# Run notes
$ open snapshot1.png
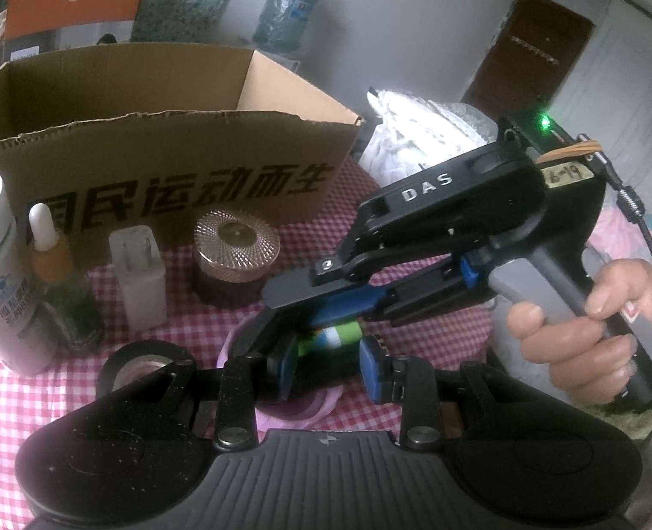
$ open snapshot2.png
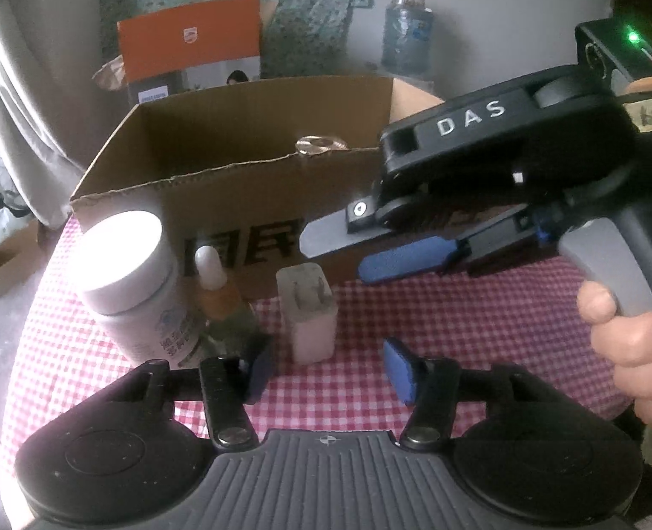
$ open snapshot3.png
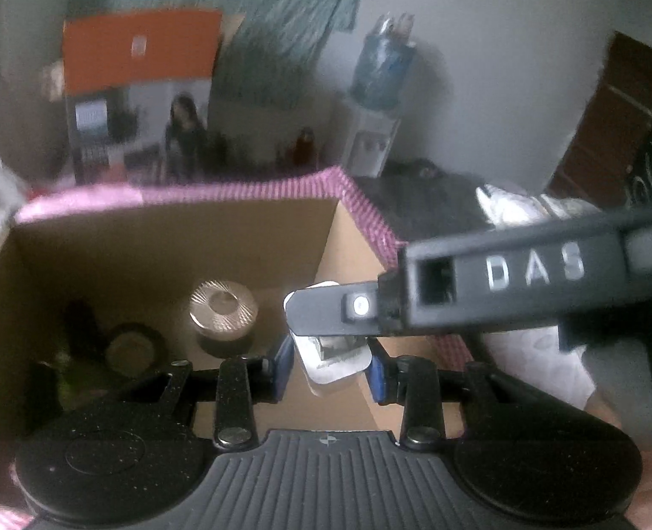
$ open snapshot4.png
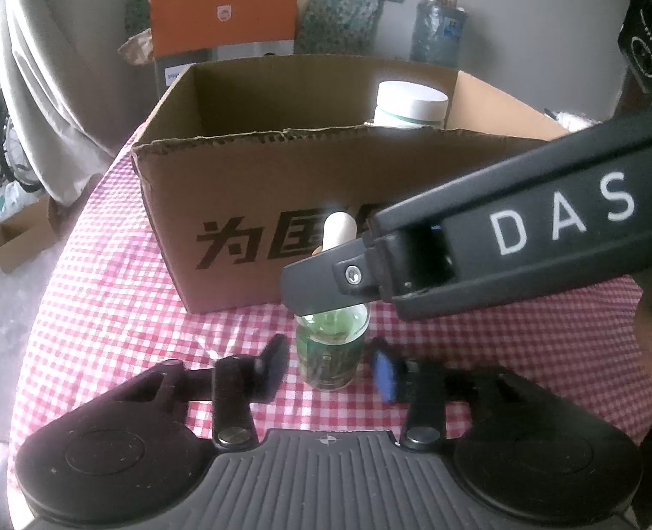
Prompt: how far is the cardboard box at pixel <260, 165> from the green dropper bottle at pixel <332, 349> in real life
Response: Approx. 7.9 cm

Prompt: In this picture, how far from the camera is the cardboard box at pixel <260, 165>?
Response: Approx. 12.3 cm

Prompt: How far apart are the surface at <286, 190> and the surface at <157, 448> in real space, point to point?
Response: Approx. 11.1 cm

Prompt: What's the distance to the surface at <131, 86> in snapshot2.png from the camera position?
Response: Approx. 70.9 cm

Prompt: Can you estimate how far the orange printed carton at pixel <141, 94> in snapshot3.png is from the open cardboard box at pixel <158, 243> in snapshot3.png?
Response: Approx. 69.6 cm

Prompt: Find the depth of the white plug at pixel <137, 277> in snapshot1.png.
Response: Approx. 14.3 cm

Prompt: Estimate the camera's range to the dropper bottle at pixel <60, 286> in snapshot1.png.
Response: Approx. 10.7 cm

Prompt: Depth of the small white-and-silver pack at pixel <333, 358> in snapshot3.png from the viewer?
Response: Approx. 11.9 cm

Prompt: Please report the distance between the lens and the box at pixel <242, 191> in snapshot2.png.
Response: Approx. 16.1 cm

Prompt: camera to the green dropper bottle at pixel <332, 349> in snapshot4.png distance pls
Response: Approx. 12.3 cm

